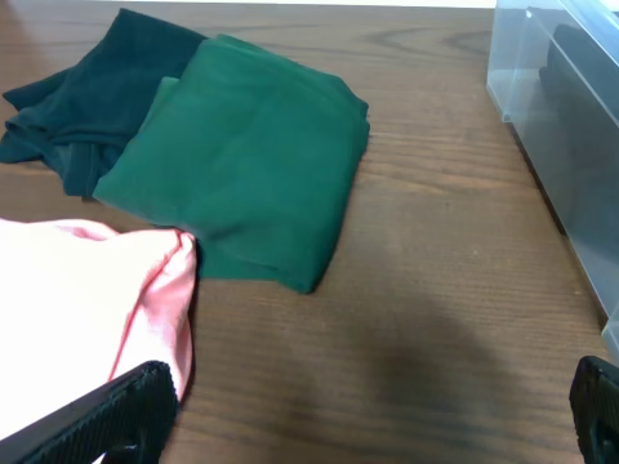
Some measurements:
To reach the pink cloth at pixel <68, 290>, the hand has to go left.
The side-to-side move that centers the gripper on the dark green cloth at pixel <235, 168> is 7.2 cm left.
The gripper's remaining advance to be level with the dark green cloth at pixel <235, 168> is 15.9 cm.
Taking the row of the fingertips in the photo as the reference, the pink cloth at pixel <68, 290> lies above it.
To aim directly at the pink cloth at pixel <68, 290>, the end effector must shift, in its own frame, down.
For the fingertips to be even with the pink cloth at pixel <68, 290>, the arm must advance 9.7 cm.
